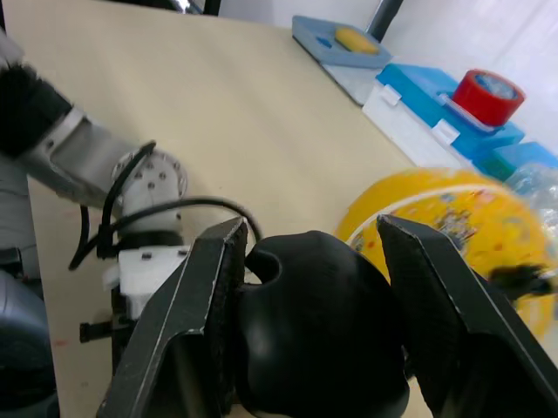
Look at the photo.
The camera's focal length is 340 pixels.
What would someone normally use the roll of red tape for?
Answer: It is normally used for sticking, sealing or marking things.
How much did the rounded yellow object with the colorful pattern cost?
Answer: Can't tell from the photo.
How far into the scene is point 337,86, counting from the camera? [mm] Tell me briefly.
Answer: I'd say 726mm.
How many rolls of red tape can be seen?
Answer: There is one roll of red tape.
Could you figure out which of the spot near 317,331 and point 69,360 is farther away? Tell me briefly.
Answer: Point 69,360 is the more distant one.
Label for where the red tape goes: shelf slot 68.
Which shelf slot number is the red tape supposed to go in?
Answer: Slot 68.
